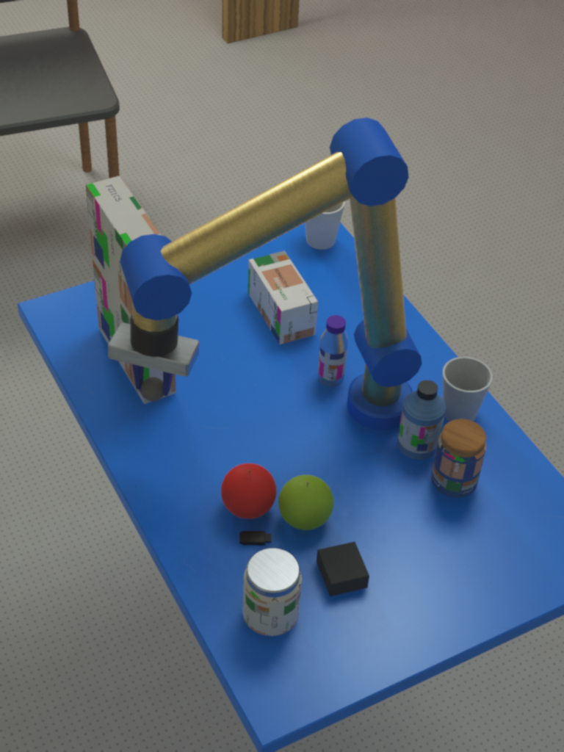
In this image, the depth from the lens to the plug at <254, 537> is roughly 1.73 meters.
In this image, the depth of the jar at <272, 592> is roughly 1.55 meters.
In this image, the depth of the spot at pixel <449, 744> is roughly 2.34 meters.
